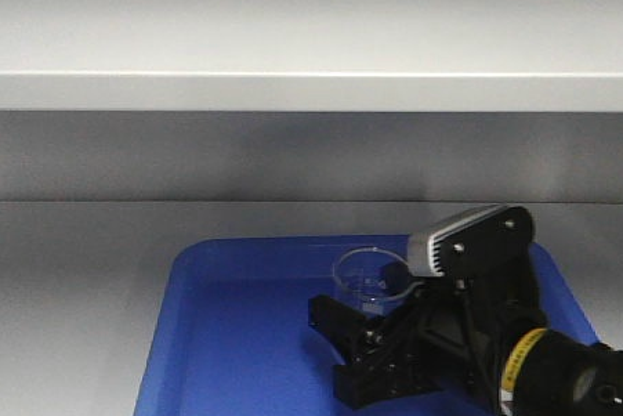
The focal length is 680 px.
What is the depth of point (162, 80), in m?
0.31
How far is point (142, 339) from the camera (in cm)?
55.2
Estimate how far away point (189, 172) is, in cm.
74.1
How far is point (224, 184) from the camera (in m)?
0.75
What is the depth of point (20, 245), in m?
0.67
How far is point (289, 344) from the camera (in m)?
0.54
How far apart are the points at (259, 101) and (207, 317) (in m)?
0.31
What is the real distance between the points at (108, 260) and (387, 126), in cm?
31.0
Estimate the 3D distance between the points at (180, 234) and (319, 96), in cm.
41.4
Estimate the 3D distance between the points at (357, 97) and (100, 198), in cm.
51.5
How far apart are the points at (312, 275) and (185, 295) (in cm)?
11.8
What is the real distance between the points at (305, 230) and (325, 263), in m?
0.09
